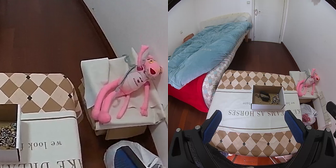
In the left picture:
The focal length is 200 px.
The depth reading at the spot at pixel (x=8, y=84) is 575 millimetres.
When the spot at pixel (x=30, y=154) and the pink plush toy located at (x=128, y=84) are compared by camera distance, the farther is the pink plush toy located at (x=128, y=84).
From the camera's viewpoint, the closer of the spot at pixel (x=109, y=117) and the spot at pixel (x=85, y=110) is the spot at pixel (x=109, y=117).
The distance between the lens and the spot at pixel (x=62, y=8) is 2068 millimetres.
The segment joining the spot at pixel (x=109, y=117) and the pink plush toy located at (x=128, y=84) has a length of 246 millimetres.
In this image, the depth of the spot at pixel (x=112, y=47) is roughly 1506 millimetres.
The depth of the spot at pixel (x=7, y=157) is 391 millimetres.
